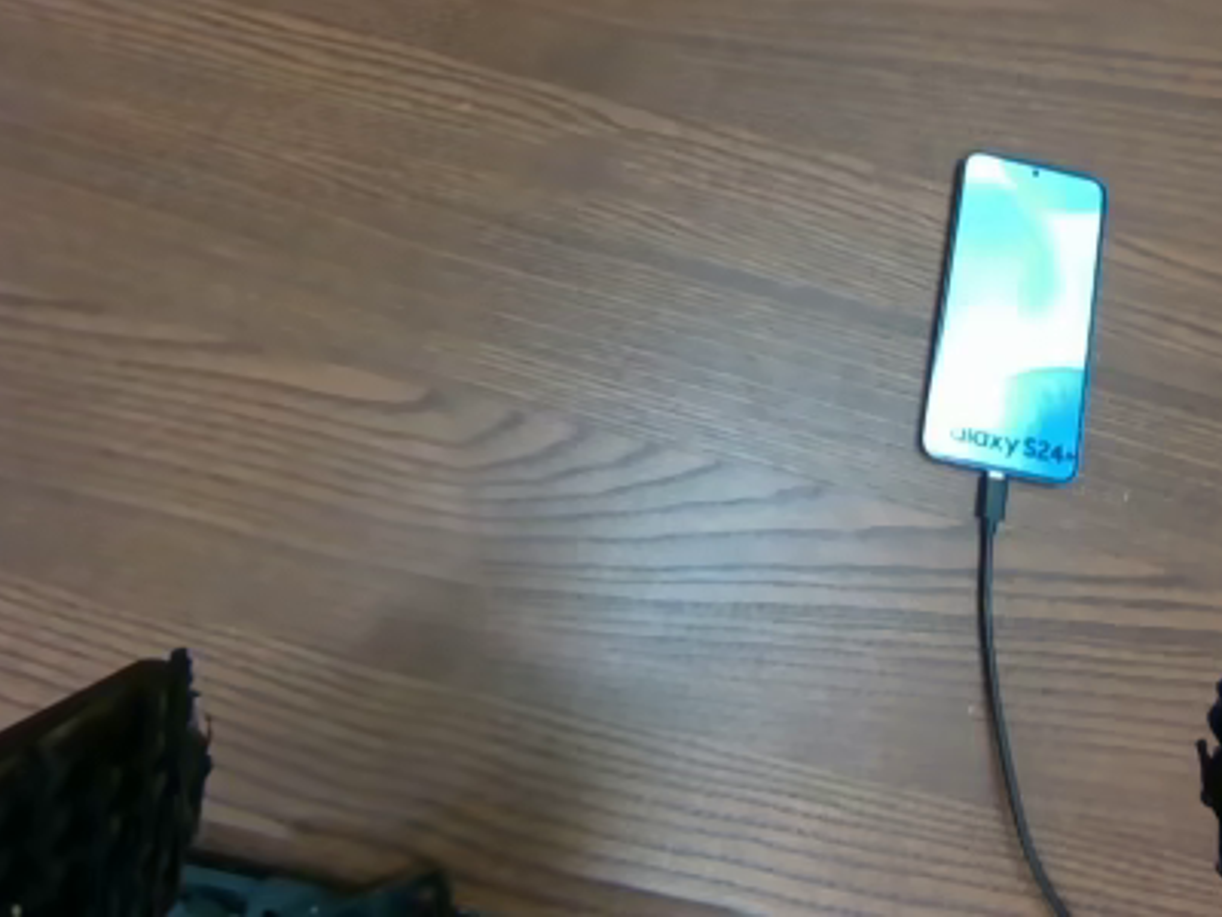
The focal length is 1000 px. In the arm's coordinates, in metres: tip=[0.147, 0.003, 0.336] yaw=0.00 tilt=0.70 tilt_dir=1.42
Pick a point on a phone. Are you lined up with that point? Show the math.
Phone: at (1024, 239)
Going straight down, the gripper lands at: (568, 628)
Gap right in the image ≈ 0.215 m
Gap up in the image ≈ 0.187 m
Image right, in the arm's axes = (cos(yaw), sin(yaw)) = (cos(0.00), sin(0.00)) = (1.000, 0.000)
Image up, in the arm's axes = (-sin(yaw), cos(yaw)) = (0.000, 1.000)
Move = gap right × image right + gap up × image up = 0.215 × (1.000, 0.000) + 0.187 × (0.000, 1.000) = (0.215, 0.187) m
Target = tip + move = (0.147, 0.003) + (0.215, 0.187) = (0.362, 0.190) m
Length of the move = √(0.215² + 0.187²) = 0.285 m
Lined up (within 0.02 m)? 0.285 ≥ 0.02, so no
